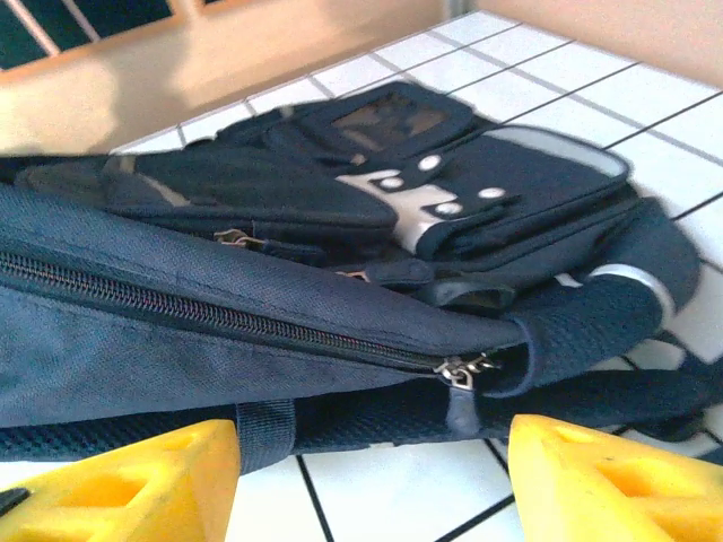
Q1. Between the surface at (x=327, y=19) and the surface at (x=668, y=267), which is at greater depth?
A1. the surface at (x=327, y=19)

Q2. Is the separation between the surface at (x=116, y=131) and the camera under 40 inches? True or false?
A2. true

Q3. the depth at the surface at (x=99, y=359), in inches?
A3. about 5.4 inches

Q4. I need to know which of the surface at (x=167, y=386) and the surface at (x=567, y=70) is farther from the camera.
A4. the surface at (x=567, y=70)

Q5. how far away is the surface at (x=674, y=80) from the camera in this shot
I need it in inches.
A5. about 18.1 inches

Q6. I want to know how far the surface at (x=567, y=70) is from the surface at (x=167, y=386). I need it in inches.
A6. about 21.9 inches

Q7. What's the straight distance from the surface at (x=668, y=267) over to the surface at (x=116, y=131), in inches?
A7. about 28.1 inches

